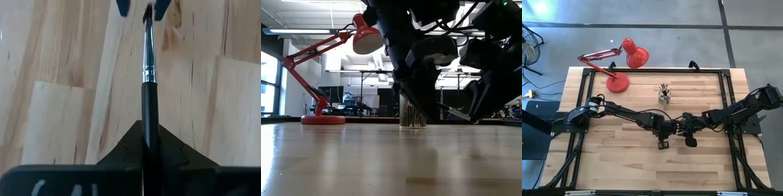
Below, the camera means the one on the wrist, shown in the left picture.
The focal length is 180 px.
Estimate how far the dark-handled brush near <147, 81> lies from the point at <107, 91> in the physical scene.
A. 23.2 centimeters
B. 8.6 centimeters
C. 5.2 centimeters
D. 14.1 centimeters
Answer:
C
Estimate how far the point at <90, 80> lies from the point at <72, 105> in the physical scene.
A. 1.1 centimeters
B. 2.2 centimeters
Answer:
B
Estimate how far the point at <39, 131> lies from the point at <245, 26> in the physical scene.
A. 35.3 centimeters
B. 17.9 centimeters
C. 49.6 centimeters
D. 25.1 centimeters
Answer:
B
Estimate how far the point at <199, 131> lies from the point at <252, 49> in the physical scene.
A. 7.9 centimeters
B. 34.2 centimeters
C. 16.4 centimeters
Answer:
A
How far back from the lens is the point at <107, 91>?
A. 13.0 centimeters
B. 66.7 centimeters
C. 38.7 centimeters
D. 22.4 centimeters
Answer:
A
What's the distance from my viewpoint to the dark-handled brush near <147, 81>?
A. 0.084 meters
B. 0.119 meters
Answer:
A
